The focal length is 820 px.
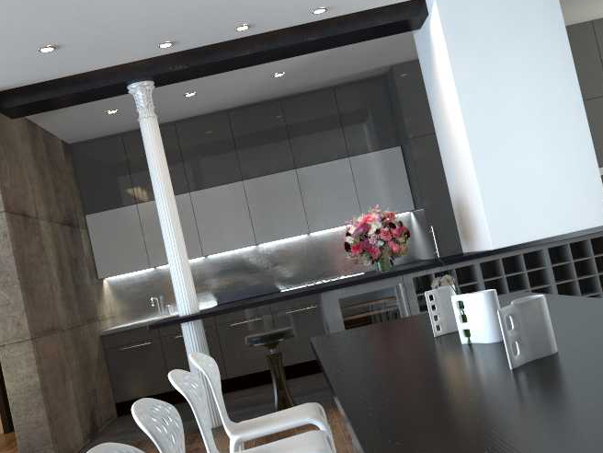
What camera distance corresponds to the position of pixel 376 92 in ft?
29.8

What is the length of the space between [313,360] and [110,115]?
10.7ft

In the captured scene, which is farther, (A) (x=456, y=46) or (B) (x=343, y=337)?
(A) (x=456, y=46)

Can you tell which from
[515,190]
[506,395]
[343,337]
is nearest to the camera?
[506,395]

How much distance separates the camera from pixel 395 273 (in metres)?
6.28

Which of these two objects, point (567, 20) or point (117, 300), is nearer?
point (567, 20)

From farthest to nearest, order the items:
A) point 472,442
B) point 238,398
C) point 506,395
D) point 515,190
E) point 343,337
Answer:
point 238,398 > point 515,190 > point 343,337 > point 506,395 > point 472,442

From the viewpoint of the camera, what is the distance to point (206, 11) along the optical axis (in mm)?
5679

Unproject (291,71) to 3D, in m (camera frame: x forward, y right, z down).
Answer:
(7.97, -0.10, -1.51)

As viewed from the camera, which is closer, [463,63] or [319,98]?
[463,63]

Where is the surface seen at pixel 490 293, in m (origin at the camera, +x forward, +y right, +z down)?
(2.81, 0.64, 0.23)

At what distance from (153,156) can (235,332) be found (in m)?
2.50

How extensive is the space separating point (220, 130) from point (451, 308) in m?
6.01

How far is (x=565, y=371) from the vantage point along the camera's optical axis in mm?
2050

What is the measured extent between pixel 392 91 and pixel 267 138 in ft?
4.74

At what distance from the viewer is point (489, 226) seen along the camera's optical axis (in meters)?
6.32

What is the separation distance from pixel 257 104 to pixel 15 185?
3214mm

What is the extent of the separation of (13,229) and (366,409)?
488cm

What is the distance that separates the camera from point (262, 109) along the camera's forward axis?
9.02 metres

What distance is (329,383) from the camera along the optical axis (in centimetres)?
282

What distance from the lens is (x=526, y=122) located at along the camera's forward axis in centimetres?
637

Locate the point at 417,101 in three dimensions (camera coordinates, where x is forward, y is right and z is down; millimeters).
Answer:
(8654, 1218, -1307)

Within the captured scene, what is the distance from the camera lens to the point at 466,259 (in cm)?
630
